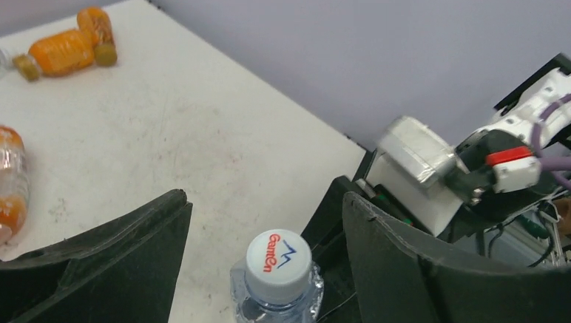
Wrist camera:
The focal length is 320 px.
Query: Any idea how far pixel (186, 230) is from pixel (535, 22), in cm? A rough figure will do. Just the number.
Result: 67
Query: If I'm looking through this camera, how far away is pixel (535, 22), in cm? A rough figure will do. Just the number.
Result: 55
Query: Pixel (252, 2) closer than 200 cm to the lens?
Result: yep
